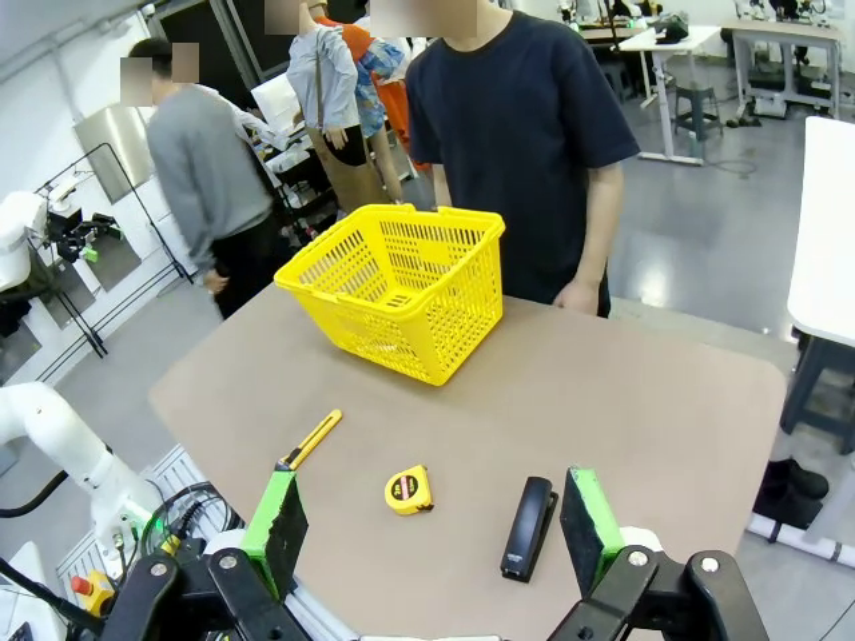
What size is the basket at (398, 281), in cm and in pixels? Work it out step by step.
Physical span ≈ 34.4 cm
Opposite edges: (340, 346), (481, 212)
Apparent span = √((481 - 340)² + (346 - 212)²) = 195 px
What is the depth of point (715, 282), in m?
2.05
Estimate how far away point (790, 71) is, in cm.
297.6
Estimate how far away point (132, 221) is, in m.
3.55
